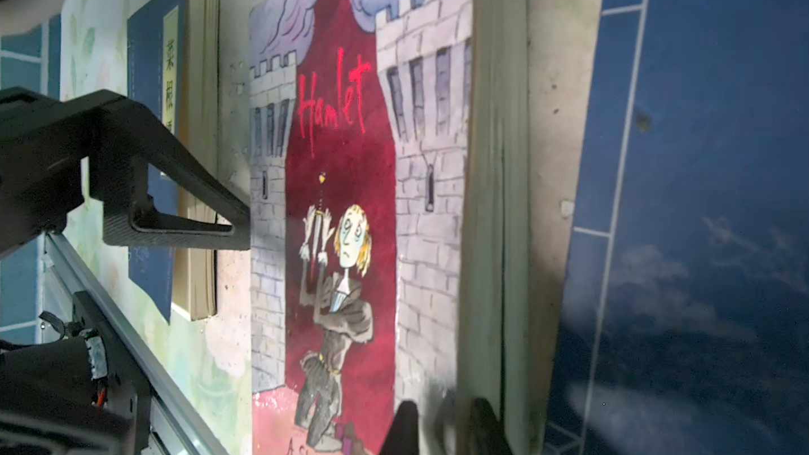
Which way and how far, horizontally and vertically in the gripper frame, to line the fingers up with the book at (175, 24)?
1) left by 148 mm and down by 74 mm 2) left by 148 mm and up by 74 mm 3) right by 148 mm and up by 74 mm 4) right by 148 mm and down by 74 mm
2) left by 148 mm and up by 74 mm

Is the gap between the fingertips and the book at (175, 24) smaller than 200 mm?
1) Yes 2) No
2) No

